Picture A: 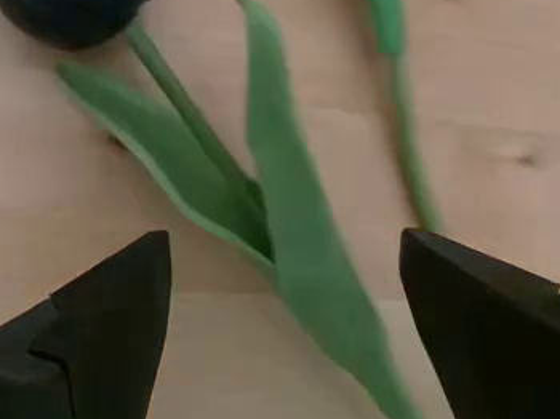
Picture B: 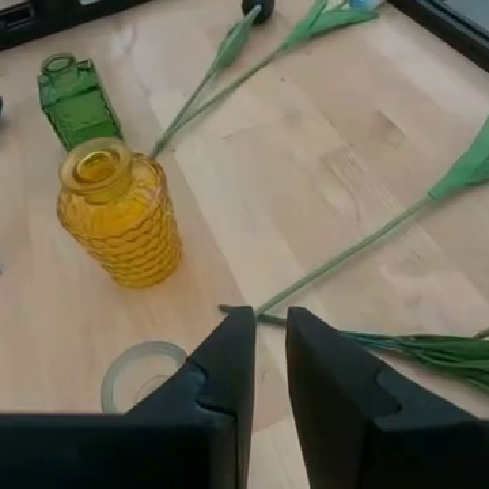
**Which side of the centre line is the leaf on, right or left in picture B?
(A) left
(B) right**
(B)

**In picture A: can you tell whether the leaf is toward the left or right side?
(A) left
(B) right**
(A)

